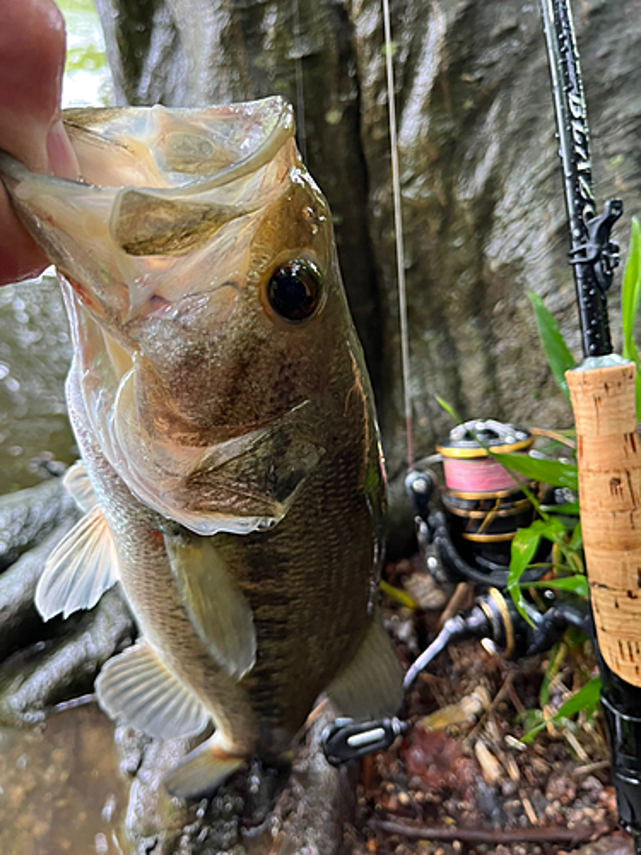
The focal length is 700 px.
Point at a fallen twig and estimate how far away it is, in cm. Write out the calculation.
Location: (493, 833)
Endpoints: (368, 825), (607, 833)
Span in the image = √((607 - 368)² + (833 - 825)²) = 239 px
Physical span ≈ 9.2 cm
Distance from the camera = focal length · physical span / span in the image = 700 · 9.2 / 239 = 26.9 cm
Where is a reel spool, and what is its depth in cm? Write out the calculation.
Location: (484, 491)
Endpoints: (481, 421), (489, 570)
Span in the image = √((489 - 481)² + (570 - 421)²) = 149 px
Physical span ≈ 6.7 cm
Distance from the camera = focal length · physical span / span in the image = 700 · 6.7 / 149 = 31.5 cm
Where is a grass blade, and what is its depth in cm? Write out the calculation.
Location: (552, 342)
Endpoints: (532, 291), (568, 399)
Span in the image = √((568 - 532)² + (399 - 291)²) = 114 px
Physical span ≈ 4.8 cm
Distance from the camera = focal length · physical span / span in the image = 700 · 4.8 / 114 = 29.5 cm
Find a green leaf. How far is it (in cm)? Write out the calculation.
Location: (522, 561)
Endpoints: (518, 613), (535, 520)
Span in the image = √((535 - 518)² + (613 - 520)²) = 95 px
Physical span ≈ 3.8 cm
Distance from the camera = focal length · physical span / span in the image = 700 · 3.8 / 95 = 28.0 cm
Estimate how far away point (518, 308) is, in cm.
38.5
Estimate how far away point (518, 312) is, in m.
0.39
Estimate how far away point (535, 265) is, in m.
0.37
